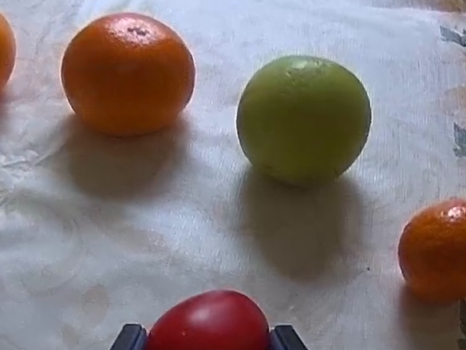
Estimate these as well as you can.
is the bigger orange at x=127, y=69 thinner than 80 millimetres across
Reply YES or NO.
YES.
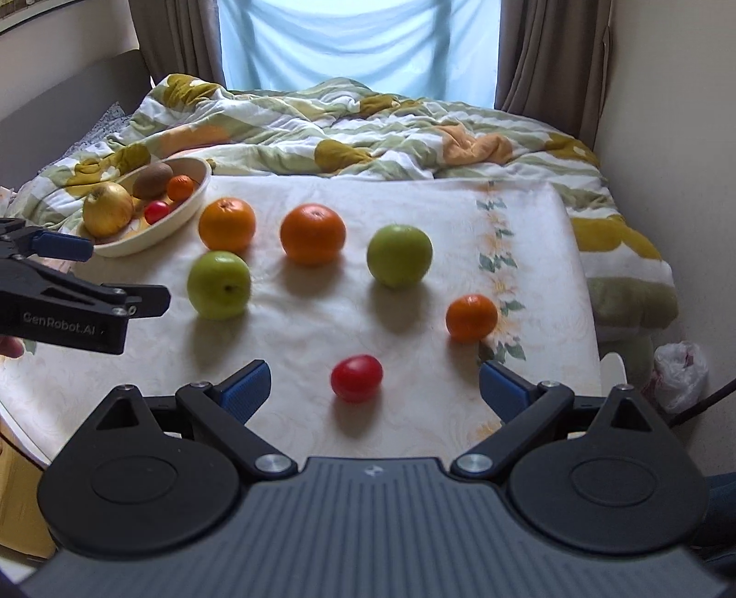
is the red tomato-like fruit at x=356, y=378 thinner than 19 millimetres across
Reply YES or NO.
NO.
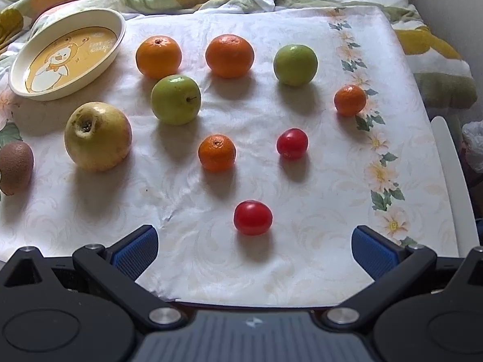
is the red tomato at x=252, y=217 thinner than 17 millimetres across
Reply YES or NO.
NO.
